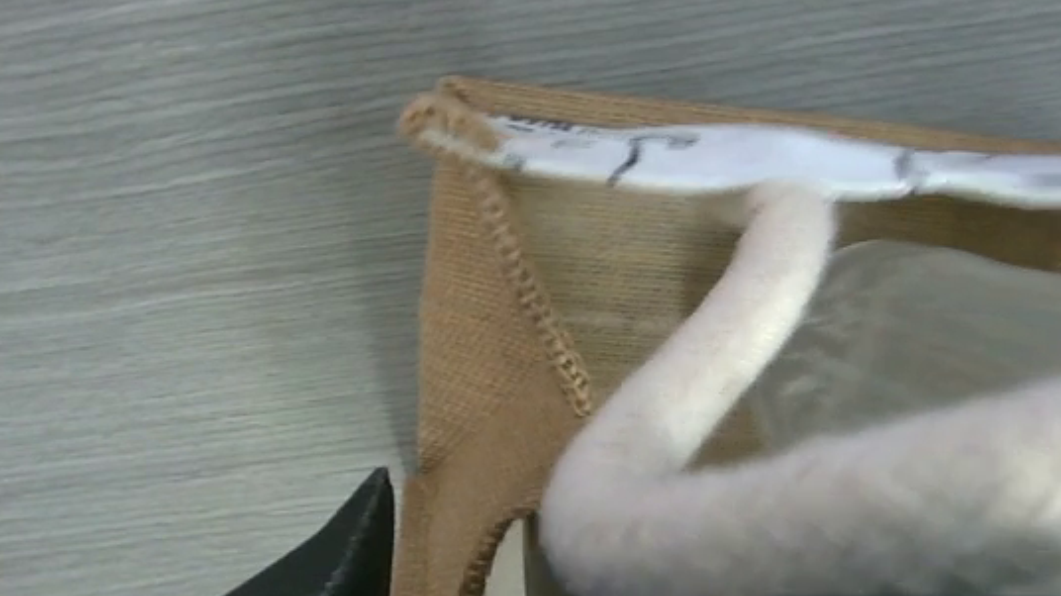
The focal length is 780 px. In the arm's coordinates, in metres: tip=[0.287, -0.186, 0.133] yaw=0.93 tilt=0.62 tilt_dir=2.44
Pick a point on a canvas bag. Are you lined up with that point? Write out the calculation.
Canvas bag: pixel (569, 264)
Going straight down, the gripper lands at: (451, 361)
Error right in the picture: about 0.038 m
Error up in the picture: about 0.033 m
Picture right, in the arm's axes = (cos(yaw), sin(yaw)) = (cos(0.93), sin(0.93)) = (0.598, 0.802)
Picture up, in the arm's axes = (-sin(yaw), cos(yaw)) = (-0.802, 0.598)
Move = error right * picture right + error up * picture up = 0.038 * (0.598, 0.802) + 0.033 * (-0.802, 0.598) = (-0.004, 0.050) m
New position = tip + move = (0.287, -0.186) + (-0.004, 0.050) = (0.283, -0.136) m
Distance to move = sqrt((-0.004)^2 + 0.050^2) = 0.050 m
Lined up (within 0.02 m)? 0.050 >= 0.02, so no
